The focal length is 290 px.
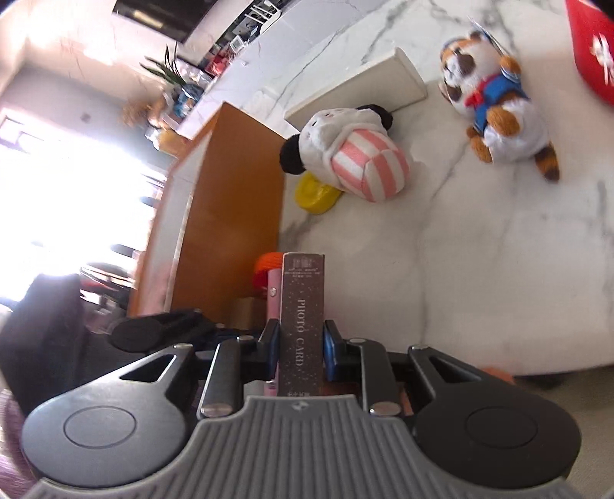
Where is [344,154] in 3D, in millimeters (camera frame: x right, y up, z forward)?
(30, 76, 205)

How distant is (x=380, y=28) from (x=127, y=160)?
2.711 meters

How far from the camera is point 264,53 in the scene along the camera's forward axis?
149.5cm

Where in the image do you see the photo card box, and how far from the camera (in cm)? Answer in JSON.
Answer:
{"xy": [301, 322], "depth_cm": 12.3}

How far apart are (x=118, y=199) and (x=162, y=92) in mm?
1115

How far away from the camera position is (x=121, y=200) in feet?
7.841

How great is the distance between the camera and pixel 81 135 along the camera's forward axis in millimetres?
1897

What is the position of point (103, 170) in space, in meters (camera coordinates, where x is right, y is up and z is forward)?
(-1.950, 0.834, 2.201)

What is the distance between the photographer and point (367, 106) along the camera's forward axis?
0.774ft

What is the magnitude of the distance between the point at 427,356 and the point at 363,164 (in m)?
0.148

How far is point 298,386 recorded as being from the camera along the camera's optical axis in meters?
0.110

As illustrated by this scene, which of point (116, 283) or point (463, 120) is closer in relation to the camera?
point (463, 120)

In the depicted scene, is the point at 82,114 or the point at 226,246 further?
the point at 82,114

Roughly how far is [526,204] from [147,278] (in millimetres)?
472

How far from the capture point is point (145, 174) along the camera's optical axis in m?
2.440

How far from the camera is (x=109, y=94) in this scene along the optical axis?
6.341 feet

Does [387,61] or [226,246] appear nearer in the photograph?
[387,61]

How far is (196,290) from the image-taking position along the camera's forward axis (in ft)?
0.812

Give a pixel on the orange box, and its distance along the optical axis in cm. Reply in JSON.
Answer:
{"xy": [230, 183], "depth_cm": 30.4}
